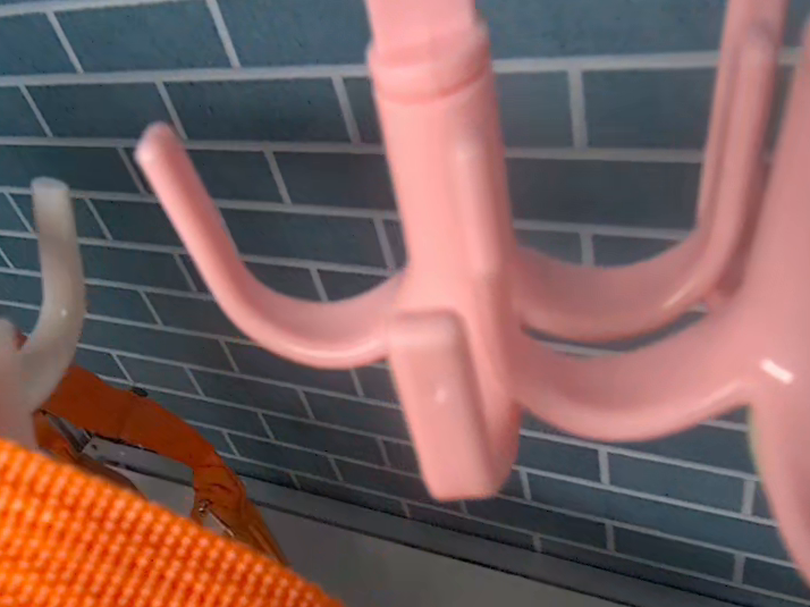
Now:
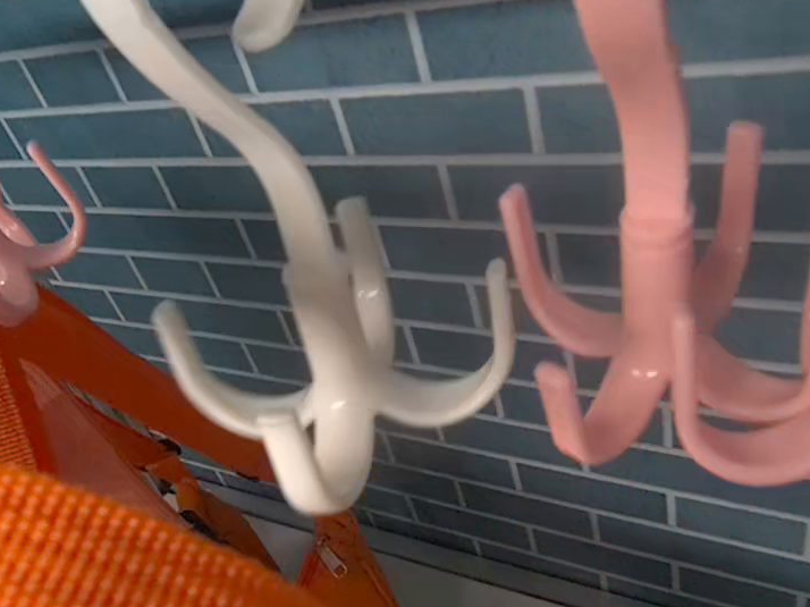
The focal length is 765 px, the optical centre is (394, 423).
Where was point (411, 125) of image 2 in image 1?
[299, 28]
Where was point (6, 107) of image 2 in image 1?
out of view
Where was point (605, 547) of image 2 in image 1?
[535, 506]
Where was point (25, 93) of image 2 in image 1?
out of view
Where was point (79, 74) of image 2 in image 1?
out of view
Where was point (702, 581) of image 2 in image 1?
[637, 540]
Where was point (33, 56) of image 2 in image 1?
out of view
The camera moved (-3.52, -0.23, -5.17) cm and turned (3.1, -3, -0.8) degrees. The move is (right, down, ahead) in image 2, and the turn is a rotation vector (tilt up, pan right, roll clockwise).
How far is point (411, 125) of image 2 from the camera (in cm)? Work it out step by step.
Match in image 1: (299, 28)
Lens distortion: small, but non-square pixels can throw off triangulation
Estimated depth ≈ 44.5 cm
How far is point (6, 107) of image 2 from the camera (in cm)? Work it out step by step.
Match in image 1: out of view, so can't triangulate
Estimated depth ≈ 61.2 cm
